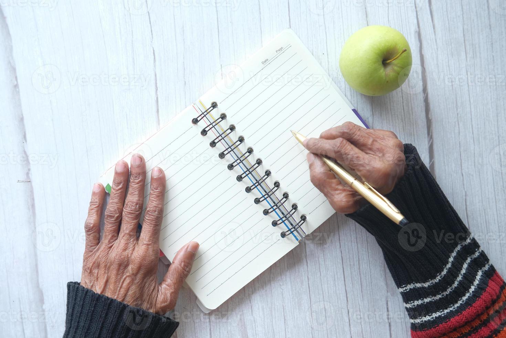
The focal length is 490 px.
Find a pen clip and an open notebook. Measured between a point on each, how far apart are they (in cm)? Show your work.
Pen clip: pixel (381, 197), depth ≈ 44.1 cm
Open notebook: pixel (244, 165), depth ≈ 51.7 cm
Difference across the image ≈ 12.9 cm
Depth difference = 51.7 − 44.1 = 7.6 cm
Straight-line distance = √(difference across the image² + depth difference²) = √(12.9² + 7.6²) = 15.0 cm
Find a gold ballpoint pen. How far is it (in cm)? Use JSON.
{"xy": [361, 188], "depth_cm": 45.0}
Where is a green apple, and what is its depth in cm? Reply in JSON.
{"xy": [375, 60], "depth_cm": 47.3}
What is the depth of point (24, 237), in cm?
52.8
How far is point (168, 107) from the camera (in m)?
0.527
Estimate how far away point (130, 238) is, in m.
0.500
